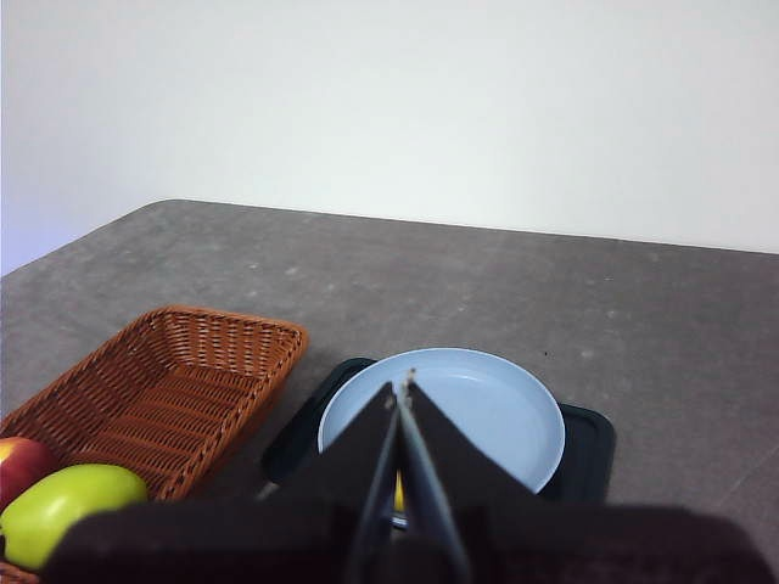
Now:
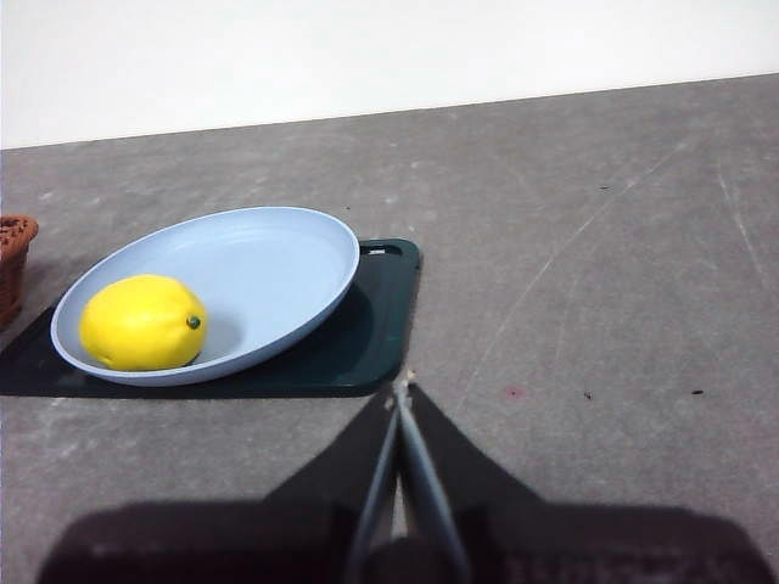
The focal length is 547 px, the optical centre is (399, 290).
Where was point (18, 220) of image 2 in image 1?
[296, 332]
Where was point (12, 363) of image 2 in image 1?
[281, 453]
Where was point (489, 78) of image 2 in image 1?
[697, 224]
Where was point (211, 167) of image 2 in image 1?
[423, 270]
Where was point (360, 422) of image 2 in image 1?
on the gripper
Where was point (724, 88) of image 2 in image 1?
out of view
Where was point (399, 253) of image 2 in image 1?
[595, 431]
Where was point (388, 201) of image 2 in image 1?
[584, 355]
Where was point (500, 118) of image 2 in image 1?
[703, 272]
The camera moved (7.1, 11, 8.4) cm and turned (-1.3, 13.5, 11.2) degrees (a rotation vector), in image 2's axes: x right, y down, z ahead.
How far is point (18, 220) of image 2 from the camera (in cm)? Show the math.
In image 1: (296, 332)
Lens distortion: small
Without the rotation = (296, 332) rotated by (1.3, -13.5, -11.2) degrees = (165, 356)
Disparity in x = 165 − 18 = 147 px
Pixels from centre = 165 − 399 = -234 px
Depth = (focal length × move right − pixels from centre × move ahead) ÷ disparity = (547 × 7.1 − (-234) × 8.4) ÷ 147 = (3883.7 − (-1965.6)) ÷ 147 = 5849.3 ÷ 147 = 39.8 cm
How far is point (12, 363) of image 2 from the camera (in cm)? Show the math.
In image 1: (281, 453)
Lens distortion: small
Without the rotation = (281, 453) rotated by (1.3, -13.5, -11.2) degrees = (175, 486)
Disparity in x = 175 − 12 = 163 px
Pixels from centre = 175 − 399 = -224 px
Depth = (focal length × move right − pixels from centre × move ahead) ÷ disparity = (547 × 7.1 − (-224) × 8.4) ÷ 163 = (3883.7 − (-1881.6)) ÷ 163 = 5765.3 ÷ 163 = 35.4 cm
